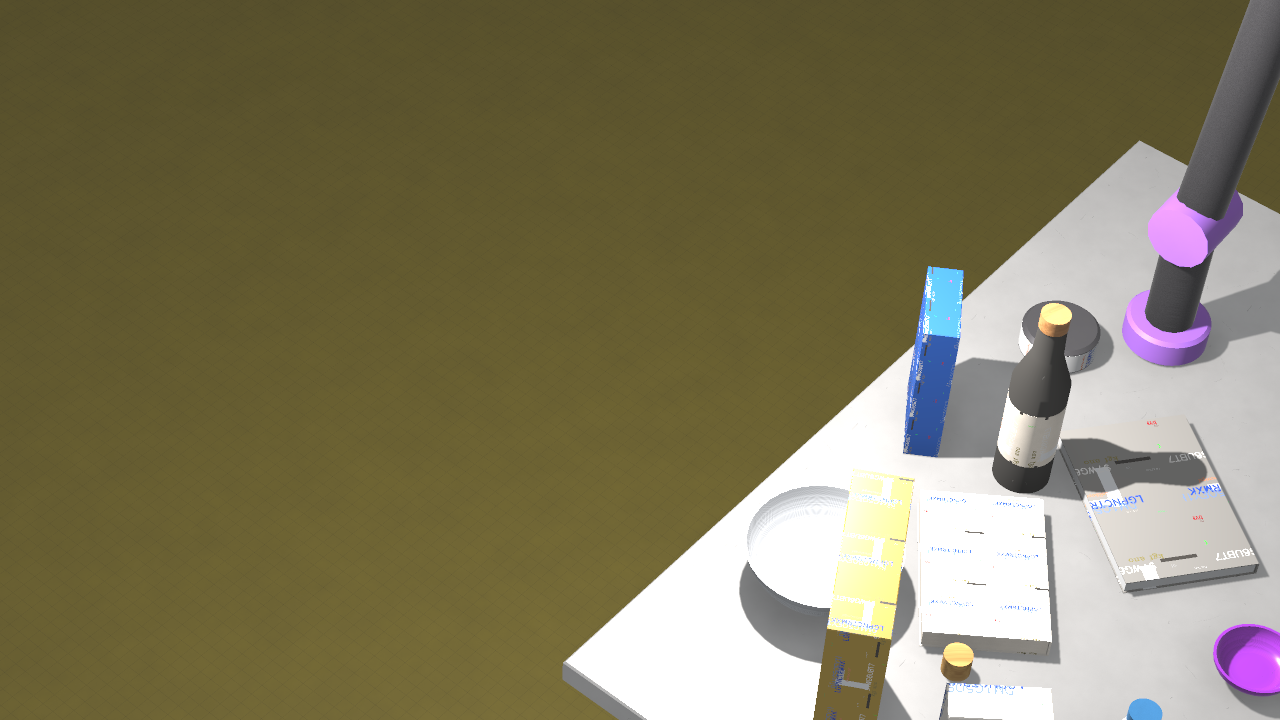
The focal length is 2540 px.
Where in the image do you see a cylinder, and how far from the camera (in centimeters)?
[957,662], 243.3 centimeters

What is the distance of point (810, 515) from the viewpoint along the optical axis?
8.372 feet

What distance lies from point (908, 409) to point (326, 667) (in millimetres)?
1095

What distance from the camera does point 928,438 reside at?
2630mm

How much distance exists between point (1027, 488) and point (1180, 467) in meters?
0.16

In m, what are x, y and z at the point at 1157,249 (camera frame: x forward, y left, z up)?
(2.667, -0.543, 0.116)

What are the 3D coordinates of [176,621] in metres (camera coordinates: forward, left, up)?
(3.450, 0.629, -0.355)

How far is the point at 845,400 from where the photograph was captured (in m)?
3.79

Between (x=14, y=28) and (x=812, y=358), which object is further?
(x=14, y=28)

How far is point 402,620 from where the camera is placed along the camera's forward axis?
346.8 cm

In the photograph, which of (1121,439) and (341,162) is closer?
(1121,439)

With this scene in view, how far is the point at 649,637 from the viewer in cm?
246.8

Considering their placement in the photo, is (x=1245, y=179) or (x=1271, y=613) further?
(x=1245, y=179)

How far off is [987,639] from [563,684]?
105.0 cm

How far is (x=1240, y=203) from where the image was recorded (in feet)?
8.72

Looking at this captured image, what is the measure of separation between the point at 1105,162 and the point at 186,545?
5.425 ft

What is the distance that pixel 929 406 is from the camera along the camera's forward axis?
8.518 ft

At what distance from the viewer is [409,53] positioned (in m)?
4.32
